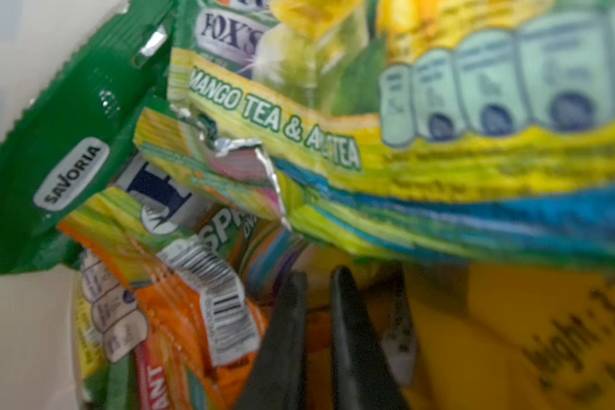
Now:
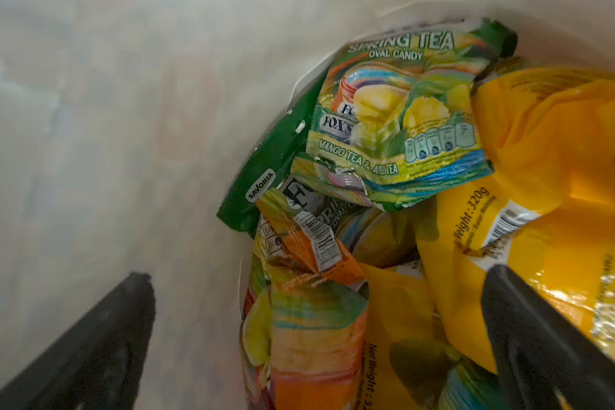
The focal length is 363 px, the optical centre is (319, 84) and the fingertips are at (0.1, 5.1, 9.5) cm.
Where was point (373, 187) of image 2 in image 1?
[306, 182]
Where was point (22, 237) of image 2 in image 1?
out of view
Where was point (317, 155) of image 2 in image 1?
[186, 105]
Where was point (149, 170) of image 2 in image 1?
out of view
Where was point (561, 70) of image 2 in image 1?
out of view
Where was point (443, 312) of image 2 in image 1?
out of view
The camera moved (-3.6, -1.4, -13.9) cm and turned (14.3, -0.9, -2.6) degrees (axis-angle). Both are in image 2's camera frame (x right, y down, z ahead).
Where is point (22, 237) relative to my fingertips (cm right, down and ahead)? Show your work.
Match in image 1: out of view, so can't triangulate
Estimated depth ~ 11.0 cm
Right of the camera ~ -9.0 cm
Down from the camera ~ 4.3 cm
Offset = (right, down, depth) - fingertips = (-9.0, 4.3, 11.0) - (0.1, 5.1, 9.5) = (-9.1, -0.8, 1.5) cm
Between the fingers? no
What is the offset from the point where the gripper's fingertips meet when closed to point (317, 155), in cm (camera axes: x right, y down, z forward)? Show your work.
Match in image 1: (186, 105)
Lens distortion: small
Without the rotation = (186, 105) rotated by (-14.3, 0.9, 2.6) degrees = (184, 192)
Parallax in x = 184 - 317 = -133 px
Pixels from centre = 184 - 319 = -135 px
Depth = (focal length * move right - pixels from centre * move ahead) / parallax = (363 * (-3.6) - (-135) * (-13.9)) / (-133) = (-1306.8 - 1876.5) / (-133) = -3183.3 / (-133) = 23.9 cm
Right of the camera ~ -0.1 cm
Down from the camera ~ 4.3 cm
Offset = (right, down, depth) - fingertips = (-0.1, 4.3, 23.9) - (0.1, 5.1, 9.5) = (-0.2, -0.8, 14.4) cm
Between the fingers? no
